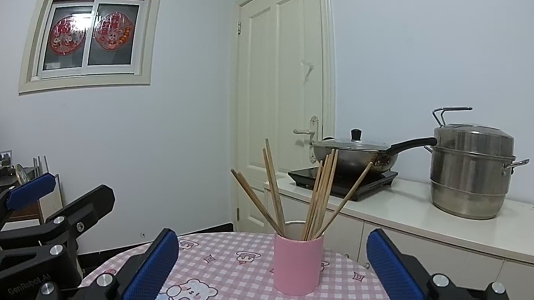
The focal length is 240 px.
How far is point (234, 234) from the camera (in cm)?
58.4
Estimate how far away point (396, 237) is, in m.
0.484
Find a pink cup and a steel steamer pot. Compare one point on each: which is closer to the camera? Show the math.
Pink cup: at (297, 261), depth ~ 34.0 cm
Steel steamer pot: at (474, 162), depth ~ 42.4 cm
Compare the depths: 34.0 < 42.4
Answer: pink cup
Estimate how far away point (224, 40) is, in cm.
174.8
